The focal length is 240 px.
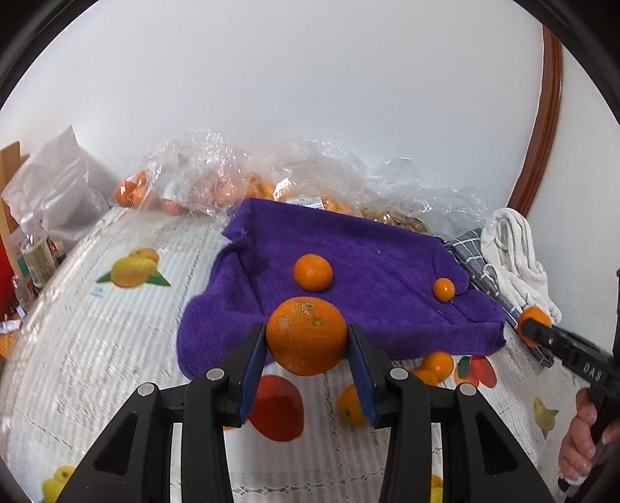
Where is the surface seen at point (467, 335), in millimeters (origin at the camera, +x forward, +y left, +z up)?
(210, -176, -73)

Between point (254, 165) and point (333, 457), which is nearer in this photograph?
point (333, 457)

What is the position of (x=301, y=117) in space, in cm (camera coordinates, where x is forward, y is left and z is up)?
(36.4, 0.9, 27.0)

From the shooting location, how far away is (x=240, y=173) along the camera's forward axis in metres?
0.33

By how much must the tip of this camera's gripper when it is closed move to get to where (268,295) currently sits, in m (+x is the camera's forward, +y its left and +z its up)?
(0.092, 0.036, 0.009)

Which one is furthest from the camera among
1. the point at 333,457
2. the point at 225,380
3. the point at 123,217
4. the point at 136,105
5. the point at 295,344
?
the point at 136,105

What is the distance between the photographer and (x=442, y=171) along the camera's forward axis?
452 millimetres

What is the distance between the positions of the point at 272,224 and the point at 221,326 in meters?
0.19

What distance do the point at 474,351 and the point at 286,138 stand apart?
17.09 inches

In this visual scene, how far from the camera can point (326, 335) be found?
0.10 meters

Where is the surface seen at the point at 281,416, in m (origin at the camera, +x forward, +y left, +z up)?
(0.141, 0.018, -0.101)

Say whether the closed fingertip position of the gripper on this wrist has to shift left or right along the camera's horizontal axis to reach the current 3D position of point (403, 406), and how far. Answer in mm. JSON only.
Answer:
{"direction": "right", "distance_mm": 29}

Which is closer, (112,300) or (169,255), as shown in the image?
(112,300)

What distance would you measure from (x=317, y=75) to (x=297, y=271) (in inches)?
13.91

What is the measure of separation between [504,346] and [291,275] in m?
0.33

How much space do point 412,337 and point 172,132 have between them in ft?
1.61

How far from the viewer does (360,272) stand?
0.29 metres

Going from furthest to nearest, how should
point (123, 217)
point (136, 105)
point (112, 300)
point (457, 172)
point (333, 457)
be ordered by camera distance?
point (457, 172) → point (136, 105) → point (123, 217) → point (112, 300) → point (333, 457)

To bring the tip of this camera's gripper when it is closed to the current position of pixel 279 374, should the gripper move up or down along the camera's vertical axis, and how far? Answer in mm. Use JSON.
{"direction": "down", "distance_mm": 46}

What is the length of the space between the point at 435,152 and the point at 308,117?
11.30 inches

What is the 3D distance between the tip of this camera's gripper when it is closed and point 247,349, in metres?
0.05

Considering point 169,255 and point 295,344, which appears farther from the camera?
point 169,255

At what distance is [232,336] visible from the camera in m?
0.14

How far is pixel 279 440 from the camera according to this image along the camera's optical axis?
0.415 ft

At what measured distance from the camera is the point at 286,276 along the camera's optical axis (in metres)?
0.25

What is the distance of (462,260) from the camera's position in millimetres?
384

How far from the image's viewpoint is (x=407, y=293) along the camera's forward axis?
282 millimetres
